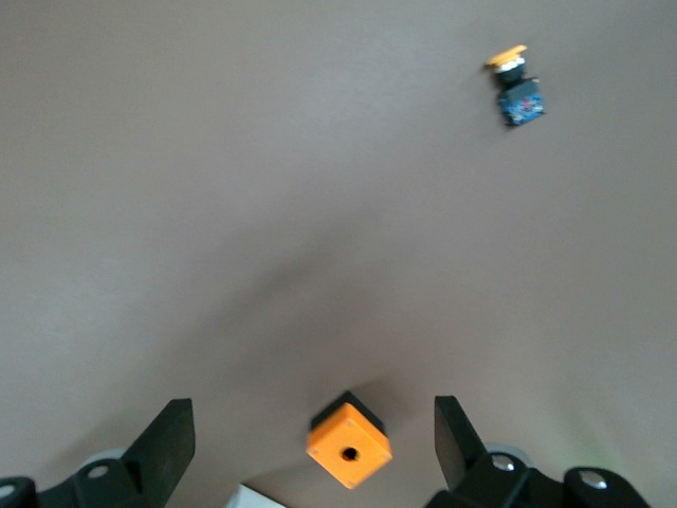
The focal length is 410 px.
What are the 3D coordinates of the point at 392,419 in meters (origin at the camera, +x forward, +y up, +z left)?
(0.561, -0.225, -0.072)

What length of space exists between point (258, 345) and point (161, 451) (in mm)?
415

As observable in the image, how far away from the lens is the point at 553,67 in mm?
454

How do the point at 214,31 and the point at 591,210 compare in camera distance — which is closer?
the point at 214,31

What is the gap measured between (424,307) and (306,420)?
225 mm

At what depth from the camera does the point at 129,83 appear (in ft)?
1.472

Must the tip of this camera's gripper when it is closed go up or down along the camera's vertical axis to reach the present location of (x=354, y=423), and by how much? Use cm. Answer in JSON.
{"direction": "down", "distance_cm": 14.3}

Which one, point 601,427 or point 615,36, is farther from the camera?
point 601,427

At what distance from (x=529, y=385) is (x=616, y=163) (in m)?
0.303

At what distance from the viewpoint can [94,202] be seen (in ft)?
1.576

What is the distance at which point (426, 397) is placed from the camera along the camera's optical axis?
55.3cm

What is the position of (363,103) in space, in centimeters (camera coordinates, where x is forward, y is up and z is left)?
(46.0, 17.2, -2.5)

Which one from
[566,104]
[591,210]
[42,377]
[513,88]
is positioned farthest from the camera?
[42,377]

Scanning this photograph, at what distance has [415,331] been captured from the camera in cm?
52.9

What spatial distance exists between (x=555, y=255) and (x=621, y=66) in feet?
0.736

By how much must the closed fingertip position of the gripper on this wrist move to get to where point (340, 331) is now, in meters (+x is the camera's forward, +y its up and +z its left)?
(0.363, -0.038, -0.010)

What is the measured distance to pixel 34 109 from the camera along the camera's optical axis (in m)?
0.453

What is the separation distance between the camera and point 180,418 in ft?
0.455

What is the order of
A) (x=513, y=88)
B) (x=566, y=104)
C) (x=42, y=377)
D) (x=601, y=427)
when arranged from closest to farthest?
(x=513, y=88)
(x=566, y=104)
(x=42, y=377)
(x=601, y=427)

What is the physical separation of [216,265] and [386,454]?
31.4cm

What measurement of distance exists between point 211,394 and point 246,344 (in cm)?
8.9

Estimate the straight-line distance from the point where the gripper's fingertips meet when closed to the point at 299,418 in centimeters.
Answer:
42.8

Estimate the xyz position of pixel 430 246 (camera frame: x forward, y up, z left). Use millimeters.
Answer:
(502, 12, -109)

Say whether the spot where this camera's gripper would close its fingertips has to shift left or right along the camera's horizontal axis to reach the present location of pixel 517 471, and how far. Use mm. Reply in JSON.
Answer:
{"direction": "right", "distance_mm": 55}

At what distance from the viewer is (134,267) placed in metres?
0.501

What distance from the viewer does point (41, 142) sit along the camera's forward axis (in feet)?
1.515
